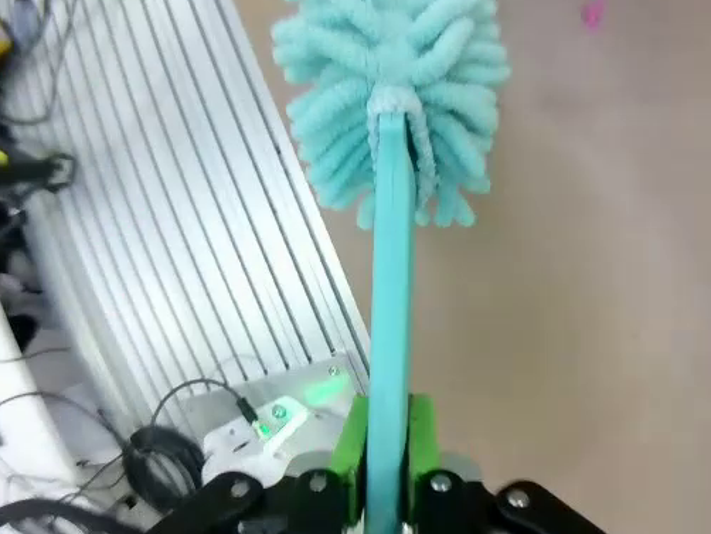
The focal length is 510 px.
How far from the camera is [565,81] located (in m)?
0.285

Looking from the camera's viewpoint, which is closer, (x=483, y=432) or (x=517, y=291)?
(x=517, y=291)

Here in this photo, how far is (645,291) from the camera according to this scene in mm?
297

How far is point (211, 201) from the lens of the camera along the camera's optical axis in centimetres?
53.7

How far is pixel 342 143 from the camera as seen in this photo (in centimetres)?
13.8

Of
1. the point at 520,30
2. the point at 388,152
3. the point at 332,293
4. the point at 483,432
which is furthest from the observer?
the point at 332,293

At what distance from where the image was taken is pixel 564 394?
0.329 metres

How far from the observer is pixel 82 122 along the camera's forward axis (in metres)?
0.569

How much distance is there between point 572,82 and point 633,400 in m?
0.218

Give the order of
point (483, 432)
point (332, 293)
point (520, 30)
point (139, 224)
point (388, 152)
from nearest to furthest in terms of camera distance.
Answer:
point (388, 152) → point (520, 30) → point (483, 432) → point (332, 293) → point (139, 224)

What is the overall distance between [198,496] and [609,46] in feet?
1.046

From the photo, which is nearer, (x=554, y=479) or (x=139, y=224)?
(x=554, y=479)

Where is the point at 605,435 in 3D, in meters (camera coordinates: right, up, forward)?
(0.181, -0.121, 0.325)

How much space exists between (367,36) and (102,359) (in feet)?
2.158

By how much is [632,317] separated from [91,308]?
2.084ft

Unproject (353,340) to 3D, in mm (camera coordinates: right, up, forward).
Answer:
(-2, -76, 522)

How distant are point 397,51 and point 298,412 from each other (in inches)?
18.32

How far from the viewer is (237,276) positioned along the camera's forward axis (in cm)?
54.9

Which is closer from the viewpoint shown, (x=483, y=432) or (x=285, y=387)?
(x=483, y=432)

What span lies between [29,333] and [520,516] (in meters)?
0.726

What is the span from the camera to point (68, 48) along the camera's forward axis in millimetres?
554

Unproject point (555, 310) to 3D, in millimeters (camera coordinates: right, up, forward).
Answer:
(132, -29, 319)

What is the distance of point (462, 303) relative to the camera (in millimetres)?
337
